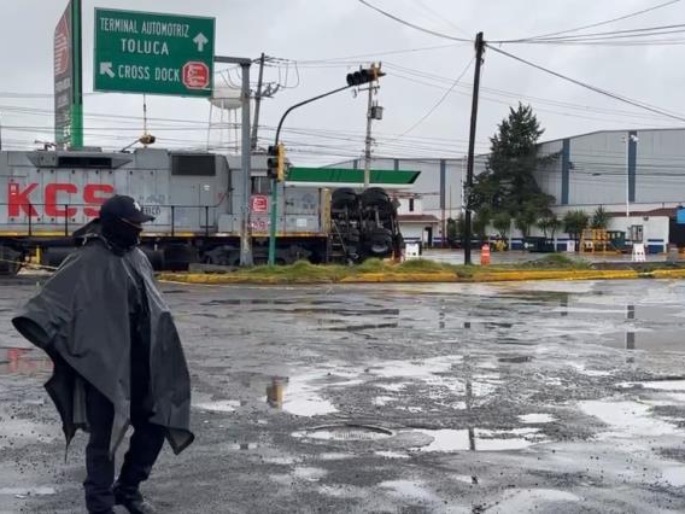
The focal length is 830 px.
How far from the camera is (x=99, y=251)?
4.50m

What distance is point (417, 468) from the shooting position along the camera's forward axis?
5770 mm

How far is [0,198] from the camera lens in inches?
1133

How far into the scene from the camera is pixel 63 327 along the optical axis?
4.28 meters

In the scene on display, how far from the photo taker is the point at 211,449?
623 cm

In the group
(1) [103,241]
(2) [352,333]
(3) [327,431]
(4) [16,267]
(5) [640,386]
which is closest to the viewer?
(1) [103,241]

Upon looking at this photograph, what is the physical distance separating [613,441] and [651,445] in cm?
29

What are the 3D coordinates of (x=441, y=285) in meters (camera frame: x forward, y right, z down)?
(25.62, 3.06, 0.87)

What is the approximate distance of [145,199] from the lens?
29609 millimetres

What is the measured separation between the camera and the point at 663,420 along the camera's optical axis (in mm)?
7332

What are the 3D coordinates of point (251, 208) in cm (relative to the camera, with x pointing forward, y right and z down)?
(2827, -308, -165)

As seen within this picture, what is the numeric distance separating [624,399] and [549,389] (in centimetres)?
80

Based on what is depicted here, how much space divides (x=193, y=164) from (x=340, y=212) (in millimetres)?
5897

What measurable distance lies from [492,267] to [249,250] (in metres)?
9.11

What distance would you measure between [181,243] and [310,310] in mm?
14317

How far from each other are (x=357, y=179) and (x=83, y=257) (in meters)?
41.1

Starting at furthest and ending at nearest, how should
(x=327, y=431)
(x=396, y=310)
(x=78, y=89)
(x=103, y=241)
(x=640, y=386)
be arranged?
(x=78, y=89), (x=396, y=310), (x=640, y=386), (x=327, y=431), (x=103, y=241)

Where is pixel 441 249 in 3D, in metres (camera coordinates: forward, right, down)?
(75.87, 9.05, -0.71)

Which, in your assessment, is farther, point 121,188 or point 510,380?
point 121,188

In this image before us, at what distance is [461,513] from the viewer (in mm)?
4836

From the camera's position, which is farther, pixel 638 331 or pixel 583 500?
pixel 638 331

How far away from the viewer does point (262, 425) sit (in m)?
7.05

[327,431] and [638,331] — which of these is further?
[638,331]
